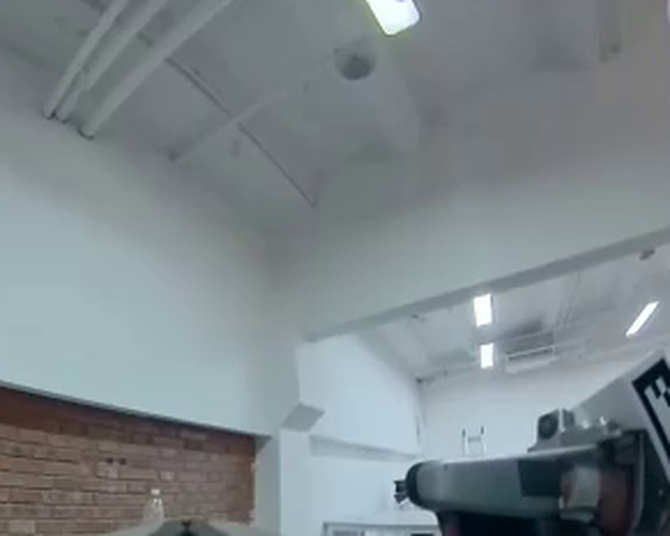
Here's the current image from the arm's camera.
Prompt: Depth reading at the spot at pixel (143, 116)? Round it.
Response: 185 cm from the camera.

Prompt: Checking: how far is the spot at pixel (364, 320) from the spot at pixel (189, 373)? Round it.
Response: Just about 113 cm.

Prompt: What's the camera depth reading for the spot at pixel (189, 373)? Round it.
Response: Maybe 152 cm.

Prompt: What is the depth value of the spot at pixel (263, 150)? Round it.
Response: Approximately 226 cm.

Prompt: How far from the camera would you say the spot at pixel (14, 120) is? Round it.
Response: It's roughly 111 cm from the lens.

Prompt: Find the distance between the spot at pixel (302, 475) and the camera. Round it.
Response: The depth is 204 cm.

